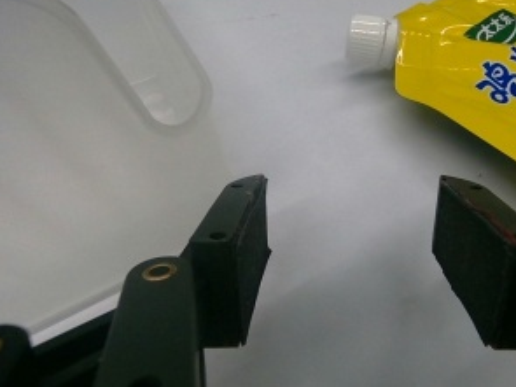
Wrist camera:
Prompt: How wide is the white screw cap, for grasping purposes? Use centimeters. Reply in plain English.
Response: I'd put it at 2 cm.

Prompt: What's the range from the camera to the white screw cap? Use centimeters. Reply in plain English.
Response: Depth: 16 cm.

